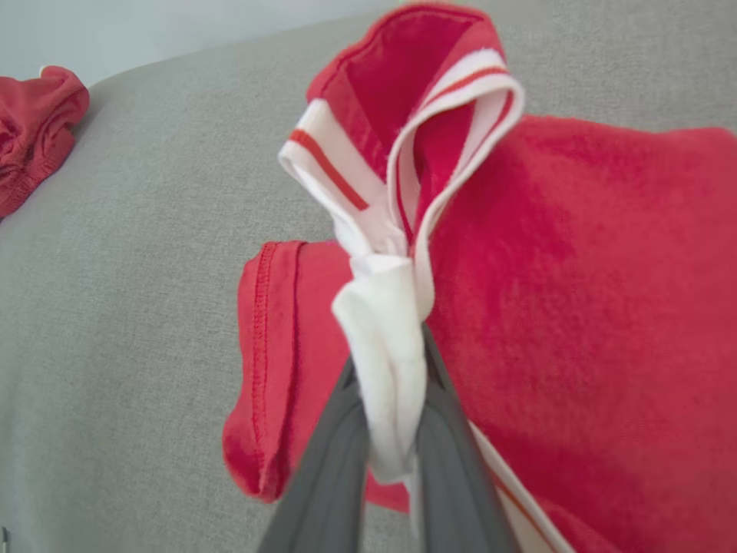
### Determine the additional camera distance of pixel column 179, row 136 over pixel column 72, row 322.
4.7cm.

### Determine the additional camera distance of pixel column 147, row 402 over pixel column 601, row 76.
3.1cm.

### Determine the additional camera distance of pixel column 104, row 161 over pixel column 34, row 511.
12.6cm.

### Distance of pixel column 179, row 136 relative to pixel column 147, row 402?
22.0cm.

